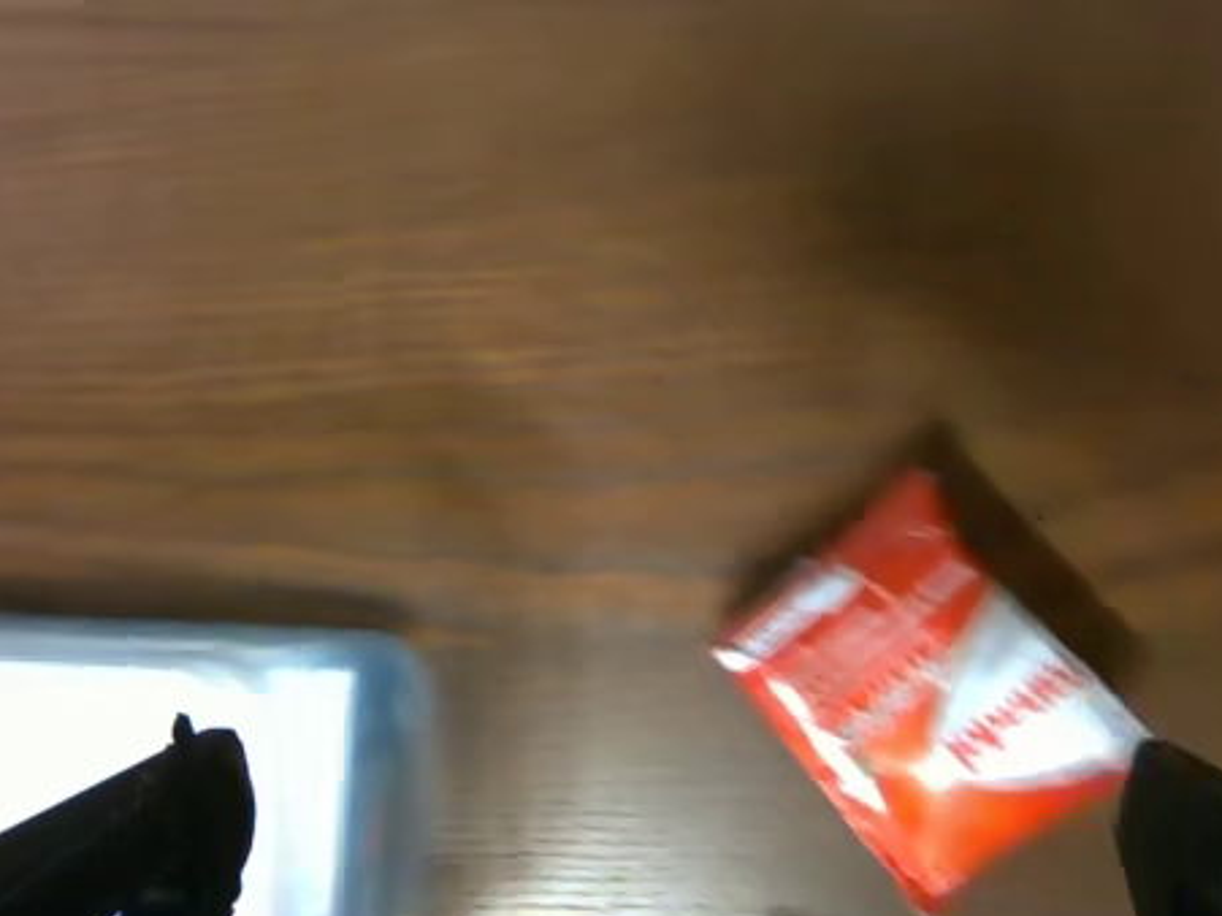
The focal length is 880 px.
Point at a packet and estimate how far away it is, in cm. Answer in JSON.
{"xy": [957, 733], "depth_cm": 20.4}
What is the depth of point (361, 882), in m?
0.24
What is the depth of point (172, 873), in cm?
8.2
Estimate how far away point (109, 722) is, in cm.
23.7
